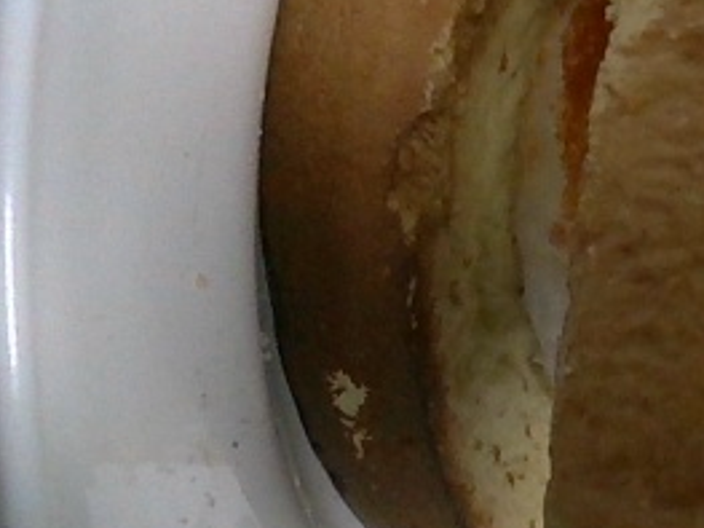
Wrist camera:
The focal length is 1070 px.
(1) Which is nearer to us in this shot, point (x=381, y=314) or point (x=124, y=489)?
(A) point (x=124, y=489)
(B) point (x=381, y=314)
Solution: A
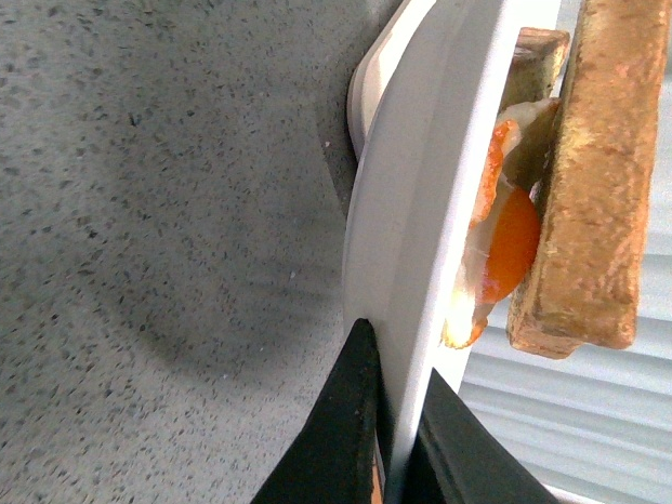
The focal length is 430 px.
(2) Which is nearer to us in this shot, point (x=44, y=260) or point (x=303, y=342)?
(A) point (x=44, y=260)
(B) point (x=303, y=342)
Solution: A
